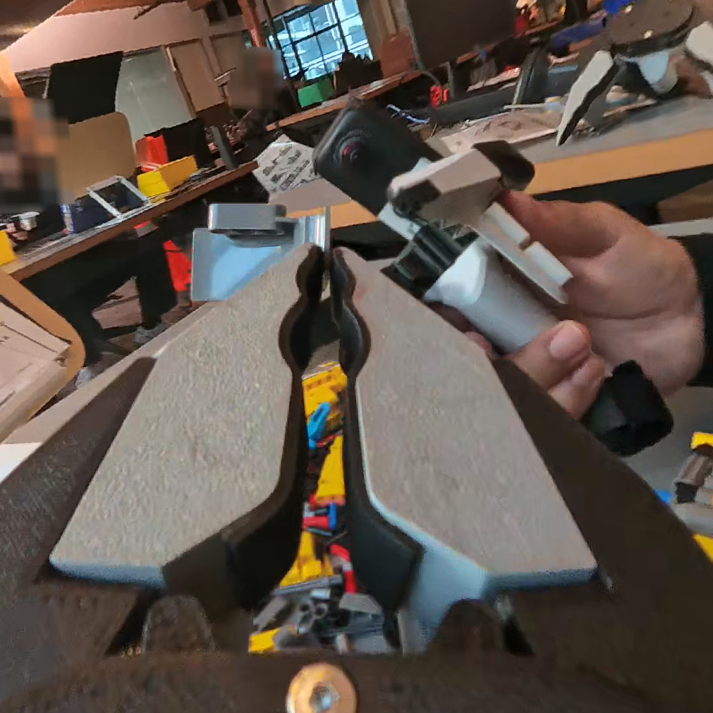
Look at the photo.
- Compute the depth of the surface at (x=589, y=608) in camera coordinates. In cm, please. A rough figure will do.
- Close to 6 cm.
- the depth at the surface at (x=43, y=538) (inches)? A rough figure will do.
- That's 3 in.
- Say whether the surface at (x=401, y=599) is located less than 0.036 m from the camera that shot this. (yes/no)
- No.
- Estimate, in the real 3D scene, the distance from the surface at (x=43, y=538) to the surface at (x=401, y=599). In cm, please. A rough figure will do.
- About 5 cm apart.
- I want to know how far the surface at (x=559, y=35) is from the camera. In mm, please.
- Somewhere near 1944 mm.
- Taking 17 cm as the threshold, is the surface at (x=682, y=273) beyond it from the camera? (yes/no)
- Yes.
